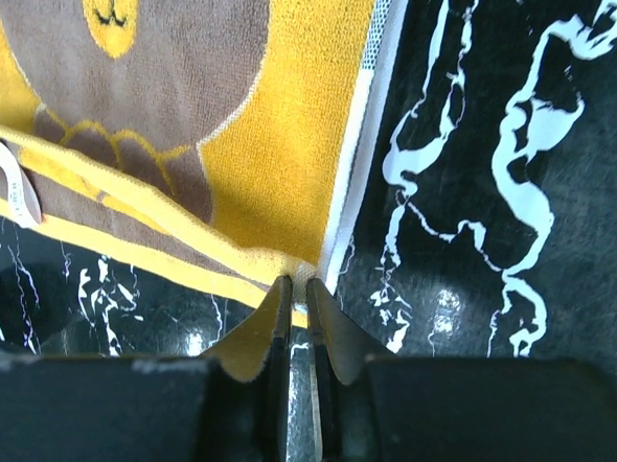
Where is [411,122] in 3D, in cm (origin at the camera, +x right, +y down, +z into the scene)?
(3.9, -4.1, 15.7)

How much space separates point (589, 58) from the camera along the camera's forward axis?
0.131 m

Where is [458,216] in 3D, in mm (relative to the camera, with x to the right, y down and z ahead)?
(58, -5, 160)

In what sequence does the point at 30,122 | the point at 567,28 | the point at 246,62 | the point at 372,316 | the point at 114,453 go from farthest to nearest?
the point at 30,122, the point at 372,316, the point at 246,62, the point at 567,28, the point at 114,453

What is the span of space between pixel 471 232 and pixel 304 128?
7.7 cm

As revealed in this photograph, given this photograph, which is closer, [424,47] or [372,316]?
[424,47]

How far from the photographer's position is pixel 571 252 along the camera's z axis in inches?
5.84

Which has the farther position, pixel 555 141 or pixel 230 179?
pixel 230 179

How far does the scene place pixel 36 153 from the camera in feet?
0.706

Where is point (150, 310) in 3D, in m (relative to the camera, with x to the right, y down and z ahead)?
(-0.092, 0.047, 0.237)

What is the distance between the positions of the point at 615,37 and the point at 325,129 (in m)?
0.097

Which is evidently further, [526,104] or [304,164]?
[304,164]

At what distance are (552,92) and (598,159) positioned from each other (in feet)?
0.090

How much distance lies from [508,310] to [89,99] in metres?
0.215

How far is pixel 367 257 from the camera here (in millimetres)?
178

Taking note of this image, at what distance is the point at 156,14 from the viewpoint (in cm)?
17.4

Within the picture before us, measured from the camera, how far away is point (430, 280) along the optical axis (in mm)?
171

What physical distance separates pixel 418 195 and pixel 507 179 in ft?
0.106

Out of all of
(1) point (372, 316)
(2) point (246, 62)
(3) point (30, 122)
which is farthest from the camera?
(3) point (30, 122)

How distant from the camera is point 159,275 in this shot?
0.742 feet

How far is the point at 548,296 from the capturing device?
0.155 m

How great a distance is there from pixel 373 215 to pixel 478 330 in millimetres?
64

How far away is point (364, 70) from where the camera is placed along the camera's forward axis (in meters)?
0.150
